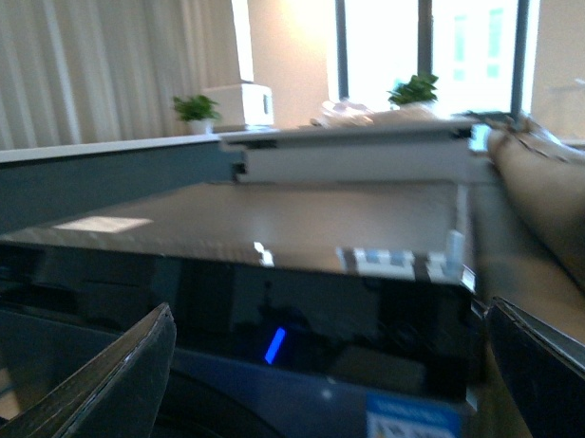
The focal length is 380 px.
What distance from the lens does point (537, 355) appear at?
79 mm

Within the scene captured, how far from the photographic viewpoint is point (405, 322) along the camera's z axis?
264mm

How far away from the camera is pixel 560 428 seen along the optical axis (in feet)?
0.245

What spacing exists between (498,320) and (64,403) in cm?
9.6

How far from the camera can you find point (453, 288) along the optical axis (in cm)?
25.1

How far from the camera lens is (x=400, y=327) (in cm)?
26.5

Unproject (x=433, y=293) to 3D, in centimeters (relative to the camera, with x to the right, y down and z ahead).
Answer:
(9.6, 5.1, 25.7)

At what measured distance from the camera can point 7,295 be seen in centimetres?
47.1

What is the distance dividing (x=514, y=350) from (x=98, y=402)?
89mm

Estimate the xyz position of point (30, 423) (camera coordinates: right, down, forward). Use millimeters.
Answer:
(-43, 34, 61)

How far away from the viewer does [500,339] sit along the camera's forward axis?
9.3 cm

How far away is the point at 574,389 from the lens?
0.233 ft

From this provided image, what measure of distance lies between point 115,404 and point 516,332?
0.087 m

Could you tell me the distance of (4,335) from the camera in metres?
0.492

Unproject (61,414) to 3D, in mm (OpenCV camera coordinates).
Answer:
(-39, 33, 63)

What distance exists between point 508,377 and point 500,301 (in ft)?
0.060

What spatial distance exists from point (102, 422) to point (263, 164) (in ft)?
2.768
